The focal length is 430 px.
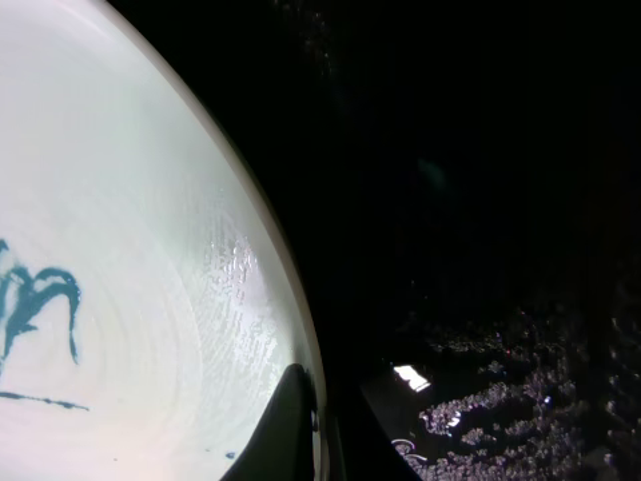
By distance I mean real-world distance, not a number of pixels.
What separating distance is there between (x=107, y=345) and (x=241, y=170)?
6.3 centimetres

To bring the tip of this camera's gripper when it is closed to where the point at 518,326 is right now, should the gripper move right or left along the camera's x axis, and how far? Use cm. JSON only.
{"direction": "right", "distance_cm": 4.1}

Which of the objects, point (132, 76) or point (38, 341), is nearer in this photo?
point (132, 76)

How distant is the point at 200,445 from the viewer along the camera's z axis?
0.369 feet

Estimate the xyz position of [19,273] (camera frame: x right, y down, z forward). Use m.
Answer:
(-0.077, 0.008, 0.107)

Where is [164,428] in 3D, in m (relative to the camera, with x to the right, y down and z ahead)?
(-0.041, 0.050, 0.113)

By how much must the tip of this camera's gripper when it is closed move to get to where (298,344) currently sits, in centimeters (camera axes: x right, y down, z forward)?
(-0.1, -1.2, -0.2)

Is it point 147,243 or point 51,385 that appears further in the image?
point 51,385

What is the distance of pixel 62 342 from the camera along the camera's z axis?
11.2 centimetres

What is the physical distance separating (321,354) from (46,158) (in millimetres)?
74

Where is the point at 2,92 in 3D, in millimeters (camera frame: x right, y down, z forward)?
(-68, -31, 88)

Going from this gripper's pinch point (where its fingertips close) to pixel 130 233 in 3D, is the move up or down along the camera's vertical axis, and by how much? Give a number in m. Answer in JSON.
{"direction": "up", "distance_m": 0.036}

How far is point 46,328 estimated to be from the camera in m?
0.112

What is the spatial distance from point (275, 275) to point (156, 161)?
0.109 feet

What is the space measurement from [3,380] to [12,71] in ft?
0.291

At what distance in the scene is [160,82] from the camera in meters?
0.079

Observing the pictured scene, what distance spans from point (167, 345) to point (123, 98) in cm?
5.8

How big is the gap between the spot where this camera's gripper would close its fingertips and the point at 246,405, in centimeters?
1.8

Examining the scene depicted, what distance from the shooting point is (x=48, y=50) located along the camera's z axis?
81mm

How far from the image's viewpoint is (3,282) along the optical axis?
0.361 ft

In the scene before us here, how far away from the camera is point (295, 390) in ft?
0.259

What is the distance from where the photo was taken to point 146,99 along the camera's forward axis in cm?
8.0

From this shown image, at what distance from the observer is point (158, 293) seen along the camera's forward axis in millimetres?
99

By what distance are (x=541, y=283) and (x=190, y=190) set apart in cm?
6.9
